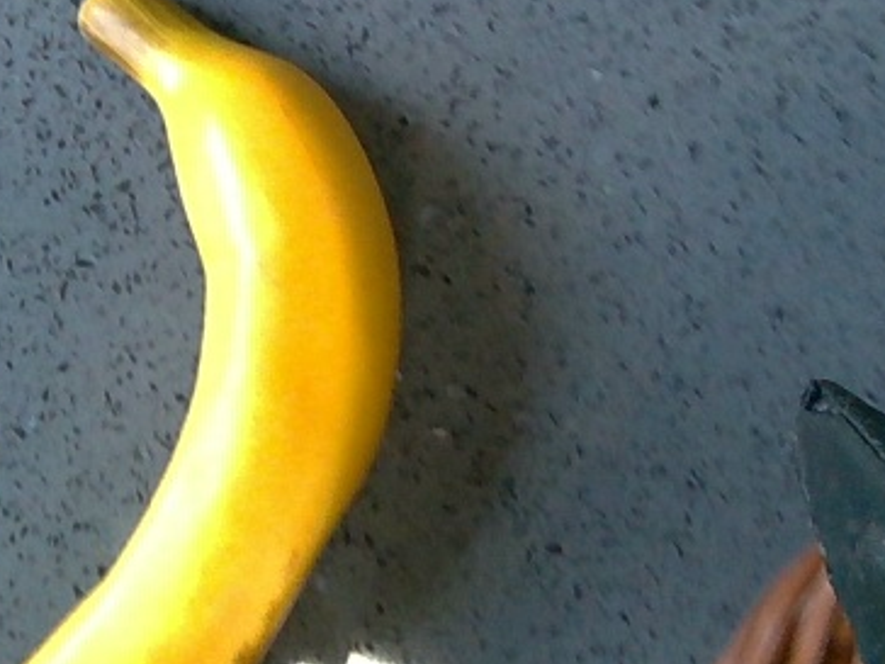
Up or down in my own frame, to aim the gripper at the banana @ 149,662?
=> Move the gripper down.
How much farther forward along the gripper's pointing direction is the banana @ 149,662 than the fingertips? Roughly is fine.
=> Around 3cm to go.
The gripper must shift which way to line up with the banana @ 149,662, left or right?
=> Left for the banana @ 149,662.
